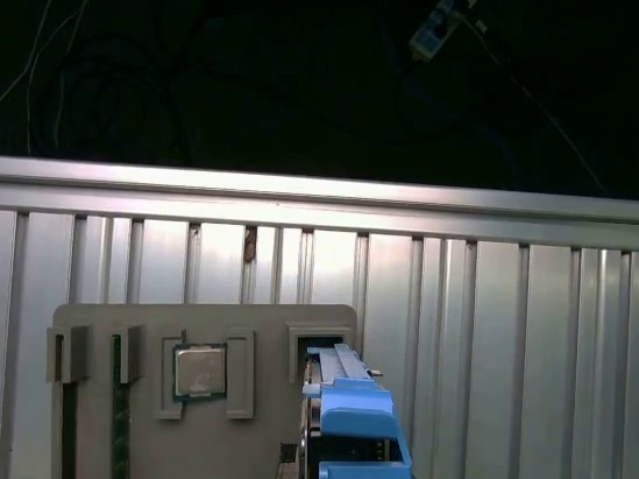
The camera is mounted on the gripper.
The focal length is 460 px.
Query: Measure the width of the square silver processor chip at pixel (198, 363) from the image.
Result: roughly 32 mm
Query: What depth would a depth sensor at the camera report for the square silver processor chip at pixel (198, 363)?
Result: The camera is 306 mm from the square silver processor chip at pixel (198, 363).
